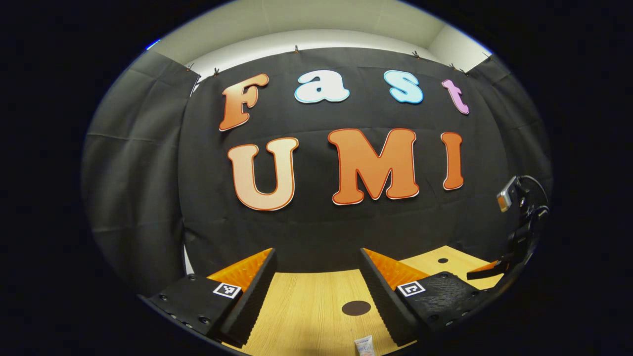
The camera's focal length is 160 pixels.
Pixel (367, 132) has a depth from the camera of 27.3 inches.
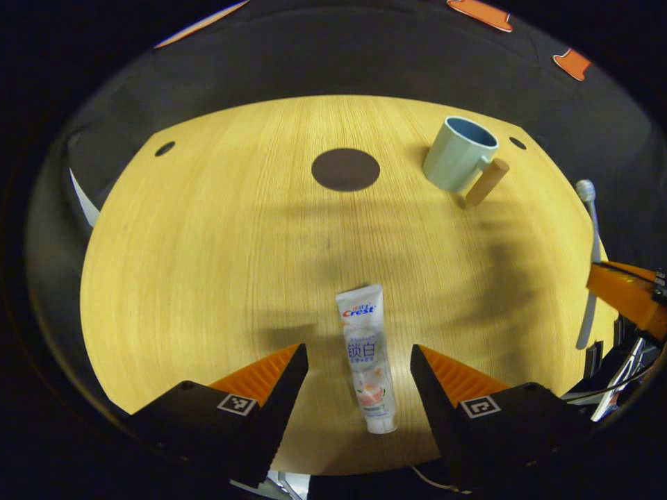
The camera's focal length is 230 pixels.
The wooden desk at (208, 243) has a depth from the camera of 9.5 inches.
